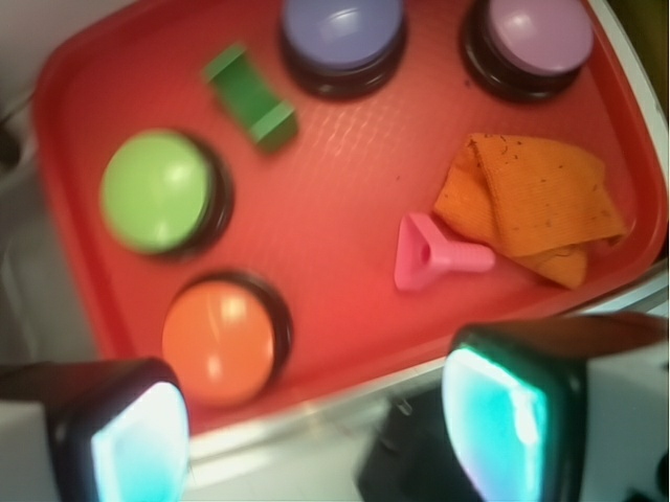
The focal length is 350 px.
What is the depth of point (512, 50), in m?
0.198
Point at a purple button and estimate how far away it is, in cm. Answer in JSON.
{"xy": [336, 33], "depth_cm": 20.2}
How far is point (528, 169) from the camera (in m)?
0.201
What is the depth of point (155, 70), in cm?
24.4
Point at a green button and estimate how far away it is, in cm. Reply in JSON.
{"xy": [157, 180], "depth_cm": 21.4}
